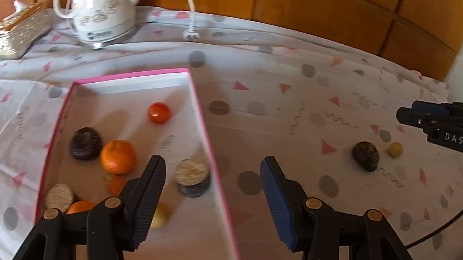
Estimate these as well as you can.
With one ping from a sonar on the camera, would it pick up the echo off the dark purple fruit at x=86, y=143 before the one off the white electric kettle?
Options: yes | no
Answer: yes
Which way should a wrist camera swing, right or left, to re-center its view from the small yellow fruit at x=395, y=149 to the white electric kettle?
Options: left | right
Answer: left
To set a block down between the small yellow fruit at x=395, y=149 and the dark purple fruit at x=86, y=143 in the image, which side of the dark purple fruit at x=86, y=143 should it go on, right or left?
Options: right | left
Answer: right
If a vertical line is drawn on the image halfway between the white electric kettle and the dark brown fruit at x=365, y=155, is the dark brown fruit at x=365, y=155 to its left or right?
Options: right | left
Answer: right
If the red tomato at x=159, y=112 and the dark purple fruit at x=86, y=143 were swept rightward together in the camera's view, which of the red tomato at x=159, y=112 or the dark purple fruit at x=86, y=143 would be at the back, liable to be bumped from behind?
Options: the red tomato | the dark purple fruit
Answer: the dark purple fruit
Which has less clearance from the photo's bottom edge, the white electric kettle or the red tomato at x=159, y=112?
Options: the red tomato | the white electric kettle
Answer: the red tomato
